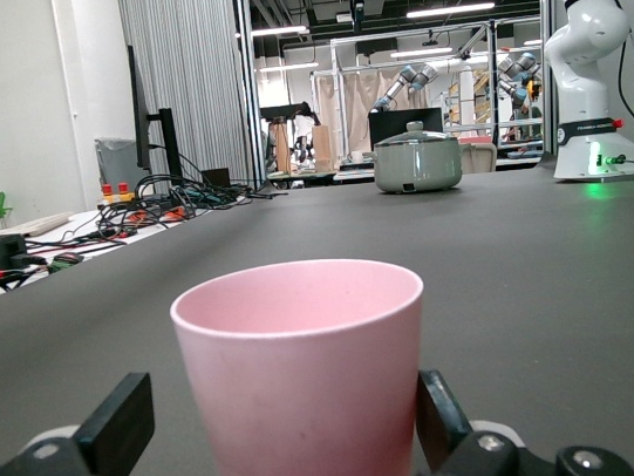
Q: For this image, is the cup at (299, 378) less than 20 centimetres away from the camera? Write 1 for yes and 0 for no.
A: 1
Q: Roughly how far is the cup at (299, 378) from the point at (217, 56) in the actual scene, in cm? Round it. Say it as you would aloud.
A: Three hundred sixteen centimetres.
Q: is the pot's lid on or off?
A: The lid is on the pot.
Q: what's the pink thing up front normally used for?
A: It's a cup, normally used for holding drinks.
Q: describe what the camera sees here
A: A pink cup sits between two black gripper fingers over a dark grey table, with a lidded pot, a white robot arm, tangled cables and a lab behind.
